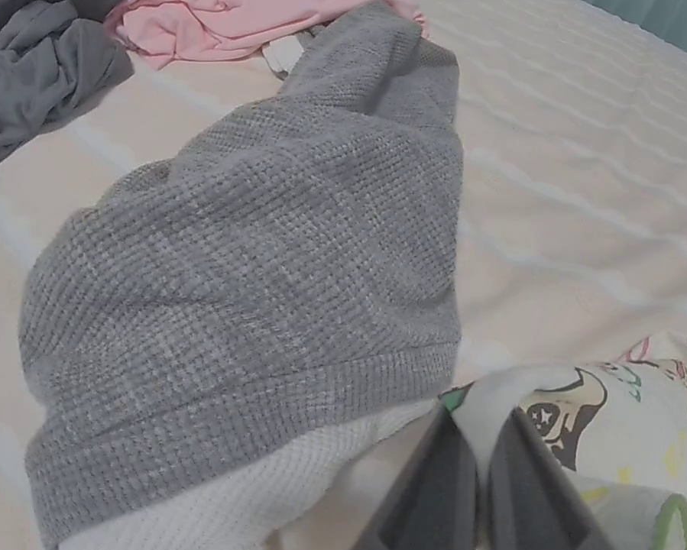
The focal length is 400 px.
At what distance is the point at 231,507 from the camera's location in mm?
106

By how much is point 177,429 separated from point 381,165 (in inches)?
4.36

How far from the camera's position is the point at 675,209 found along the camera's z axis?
0.257 m

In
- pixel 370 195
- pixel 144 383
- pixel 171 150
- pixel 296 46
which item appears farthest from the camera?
pixel 296 46

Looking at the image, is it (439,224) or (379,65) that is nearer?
(439,224)

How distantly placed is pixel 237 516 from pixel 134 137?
239 millimetres

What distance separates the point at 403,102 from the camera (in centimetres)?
22.4

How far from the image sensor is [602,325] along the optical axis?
194 mm

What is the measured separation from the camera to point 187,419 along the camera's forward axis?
10.4 cm

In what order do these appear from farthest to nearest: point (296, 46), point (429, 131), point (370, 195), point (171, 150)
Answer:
point (296, 46), point (171, 150), point (429, 131), point (370, 195)

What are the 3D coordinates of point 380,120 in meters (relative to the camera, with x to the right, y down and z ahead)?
(0.014, -0.067, 0.166)

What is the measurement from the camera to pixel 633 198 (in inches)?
10.24

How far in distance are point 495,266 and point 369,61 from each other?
14.7cm

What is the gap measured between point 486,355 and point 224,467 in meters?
0.129

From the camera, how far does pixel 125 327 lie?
11.3 cm

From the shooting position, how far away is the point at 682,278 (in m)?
0.213

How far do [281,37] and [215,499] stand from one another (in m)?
0.315

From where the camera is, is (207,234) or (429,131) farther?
(429,131)

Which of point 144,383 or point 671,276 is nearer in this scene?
point 144,383

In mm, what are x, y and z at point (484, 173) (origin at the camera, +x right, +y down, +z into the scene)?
(99, -71, 263)

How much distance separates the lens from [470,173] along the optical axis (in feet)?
0.860

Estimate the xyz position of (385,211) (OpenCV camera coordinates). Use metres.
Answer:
(0.015, -0.024, 0.150)

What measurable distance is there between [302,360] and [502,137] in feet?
0.848
